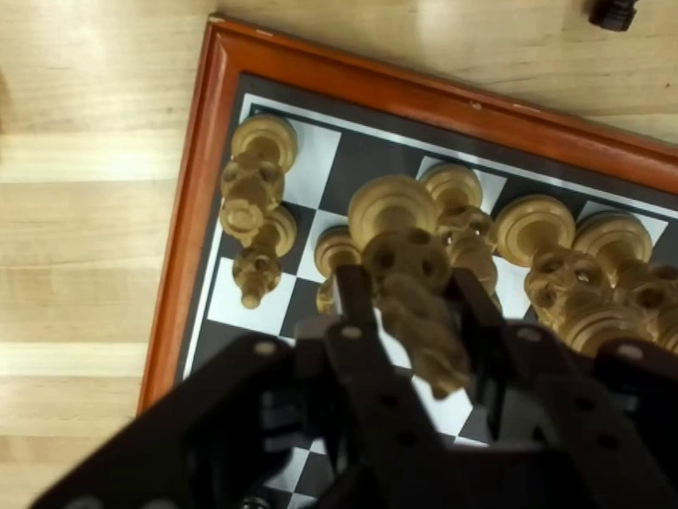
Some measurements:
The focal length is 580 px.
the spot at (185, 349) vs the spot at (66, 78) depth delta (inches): 2
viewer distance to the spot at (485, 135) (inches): 10
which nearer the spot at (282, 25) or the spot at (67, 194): spot at (282, 25)
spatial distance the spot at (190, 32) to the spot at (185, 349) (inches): 7
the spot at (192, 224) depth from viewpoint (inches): 11
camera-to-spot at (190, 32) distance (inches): 10
